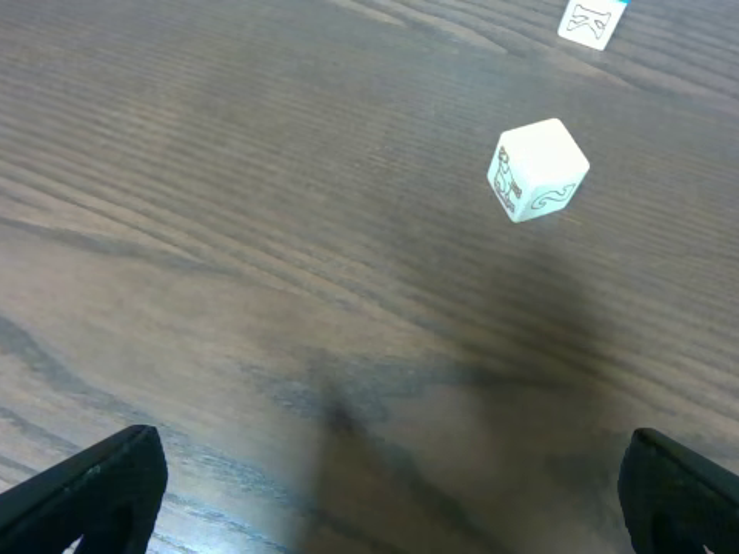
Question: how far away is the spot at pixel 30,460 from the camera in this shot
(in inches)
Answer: 7.1 in or so.

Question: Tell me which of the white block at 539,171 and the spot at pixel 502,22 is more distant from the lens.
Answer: I think the spot at pixel 502,22.

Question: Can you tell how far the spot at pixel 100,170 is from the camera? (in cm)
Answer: It's 23.6 cm away.

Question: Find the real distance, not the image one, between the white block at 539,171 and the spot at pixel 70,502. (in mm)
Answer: It's about 190 mm.

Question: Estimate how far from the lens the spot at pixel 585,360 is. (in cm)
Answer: 20.0 cm or so.

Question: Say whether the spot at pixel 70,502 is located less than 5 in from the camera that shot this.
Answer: Yes

